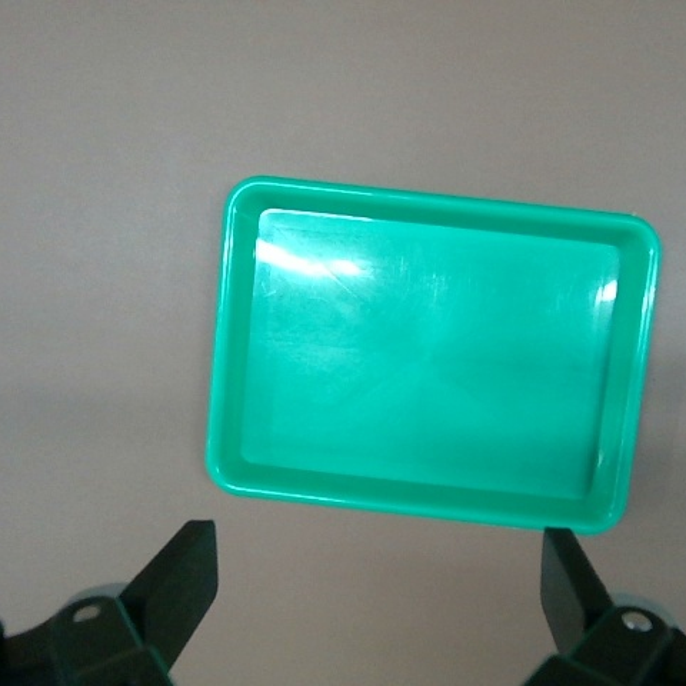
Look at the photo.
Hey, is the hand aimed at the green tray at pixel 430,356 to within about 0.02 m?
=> no
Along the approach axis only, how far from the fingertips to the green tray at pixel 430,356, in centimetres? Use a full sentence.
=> The gripper's remaining advance to be level with the green tray at pixel 430,356 is 29.6 cm.
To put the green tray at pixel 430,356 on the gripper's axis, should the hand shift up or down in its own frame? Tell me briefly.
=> Go up.
